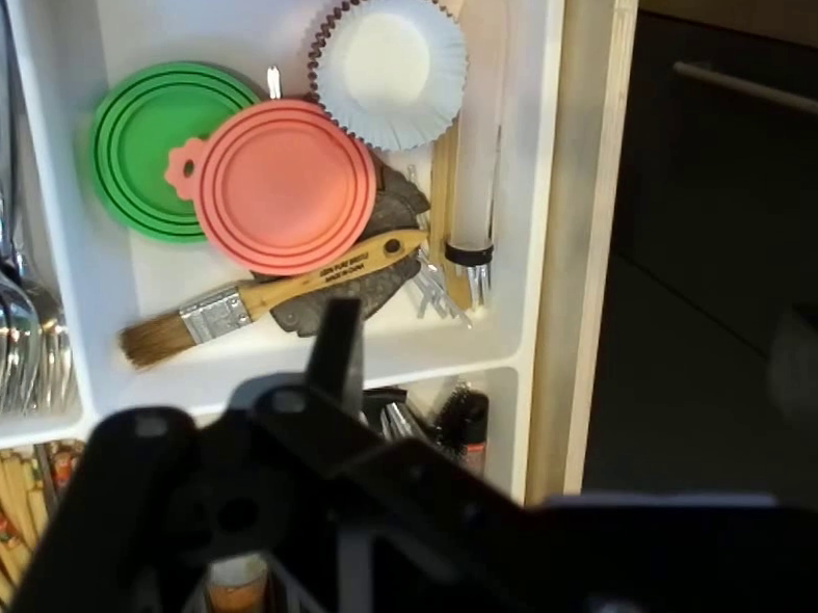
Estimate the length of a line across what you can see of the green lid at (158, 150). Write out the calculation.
Real size ≈ 8.9 cm
Edge pixels: (129, 226), (194, 62)
Size in the image = √((194 - 129)² + (226 - 62)²) = 176 px
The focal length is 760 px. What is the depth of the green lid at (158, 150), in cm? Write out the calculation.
Distance = focal length · real size / size in the image = 760 · 8.9 / 176 = 38.4 cm
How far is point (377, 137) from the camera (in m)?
0.38
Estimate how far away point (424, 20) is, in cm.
37.1
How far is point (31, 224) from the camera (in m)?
0.37
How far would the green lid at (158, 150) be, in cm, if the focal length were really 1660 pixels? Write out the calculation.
Distance = focal length · real size / size in the image = 1660 · 8.9 / 176 = 83.9 cm
